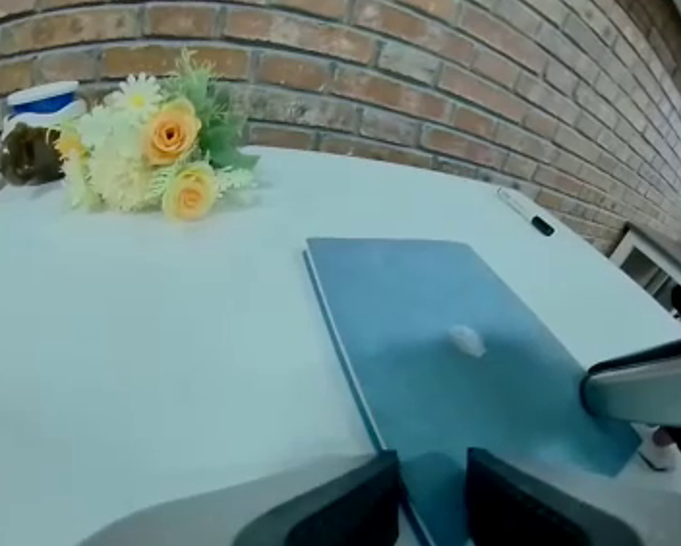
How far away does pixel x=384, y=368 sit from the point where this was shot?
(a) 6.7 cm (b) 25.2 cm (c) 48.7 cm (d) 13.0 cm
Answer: d
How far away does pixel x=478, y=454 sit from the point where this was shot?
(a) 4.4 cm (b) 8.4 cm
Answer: b
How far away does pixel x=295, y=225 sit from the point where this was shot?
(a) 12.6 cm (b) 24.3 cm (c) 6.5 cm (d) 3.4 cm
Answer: b
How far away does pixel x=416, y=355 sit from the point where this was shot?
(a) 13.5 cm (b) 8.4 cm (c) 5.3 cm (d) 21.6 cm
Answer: a
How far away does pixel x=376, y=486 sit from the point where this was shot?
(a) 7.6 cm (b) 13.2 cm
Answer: a
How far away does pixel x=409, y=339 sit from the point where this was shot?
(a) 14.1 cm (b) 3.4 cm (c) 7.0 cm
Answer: a
